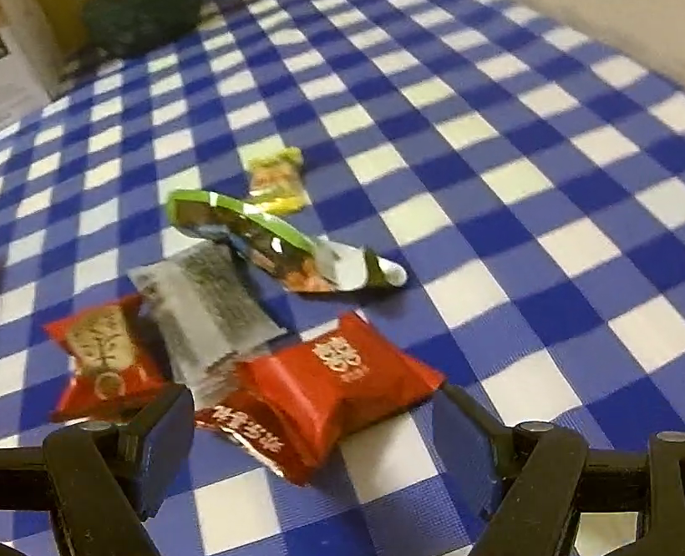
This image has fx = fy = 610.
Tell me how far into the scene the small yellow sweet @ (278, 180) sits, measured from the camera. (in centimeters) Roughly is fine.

The small yellow sweet @ (278, 180) sits about 33 cm away.

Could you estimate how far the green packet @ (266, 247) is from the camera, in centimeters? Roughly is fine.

About 27 cm from the camera.

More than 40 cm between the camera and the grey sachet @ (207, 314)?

no

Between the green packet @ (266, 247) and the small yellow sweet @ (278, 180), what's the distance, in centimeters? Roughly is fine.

Roughly 7 cm.

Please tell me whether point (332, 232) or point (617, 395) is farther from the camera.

Point (332, 232) is more distant.

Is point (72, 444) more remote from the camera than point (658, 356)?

no

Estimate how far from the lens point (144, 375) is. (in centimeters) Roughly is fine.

The depth is 24 cm.

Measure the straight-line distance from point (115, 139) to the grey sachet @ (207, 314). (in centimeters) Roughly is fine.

It's about 26 cm.

